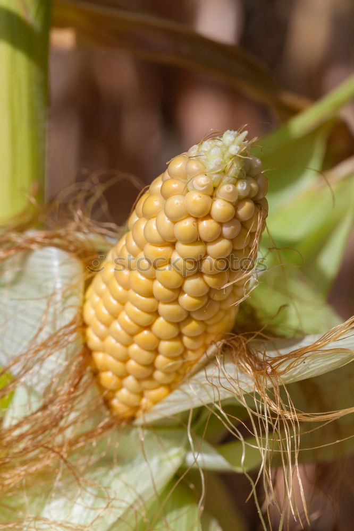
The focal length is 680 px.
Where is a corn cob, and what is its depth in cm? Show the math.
Pixel: (175, 273)
Edges: (111, 409), (243, 133)
Size in the image = √((243 - 111)² + (409 - 133)²) = 306 px
Actual size ≈ 10.8 cm
Depth = focal length · actual size / size in the image = 680 · 10.8 / 306 = 24.0 cm
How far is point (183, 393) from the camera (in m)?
0.265
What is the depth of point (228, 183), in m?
0.221
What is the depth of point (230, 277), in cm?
23.8
